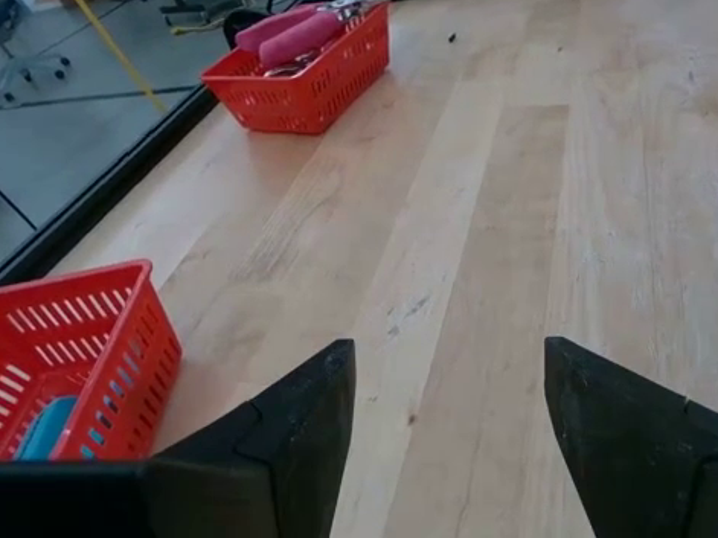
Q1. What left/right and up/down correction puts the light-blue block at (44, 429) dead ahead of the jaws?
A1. That's 170 mm to the left and 86 mm down.

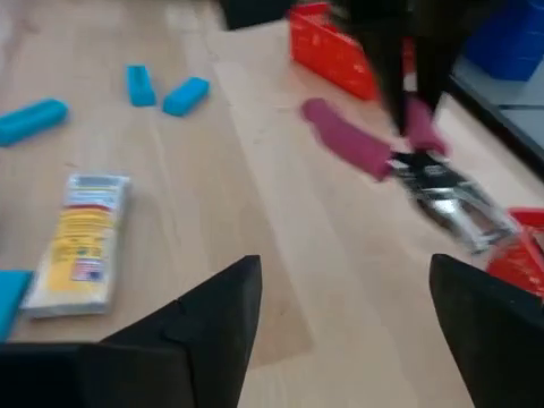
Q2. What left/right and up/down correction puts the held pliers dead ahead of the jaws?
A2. That's 34 mm to the right and 14 mm up.

